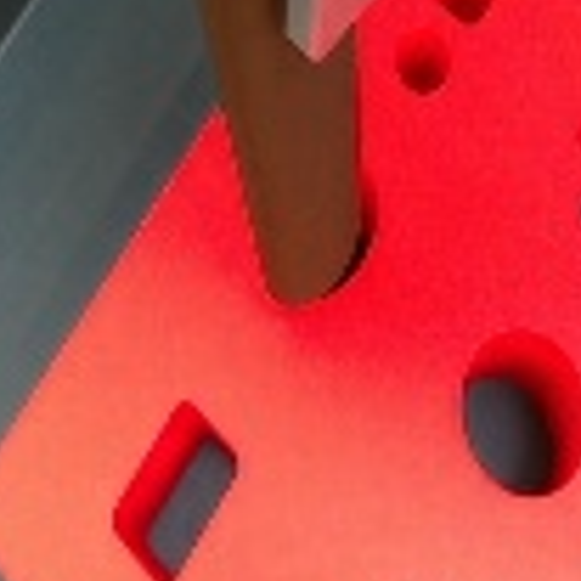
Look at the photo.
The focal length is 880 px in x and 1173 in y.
In camera coordinates, the spot at (31,335) has a depth of 12.9 in.
In camera coordinates, the spot at (521,25) has a depth of 11.3 in.
The photo places the spot at (284,544) at a depth of 10.2 in.
From the lens, the spot at (262,425) is about 10.4 in away.
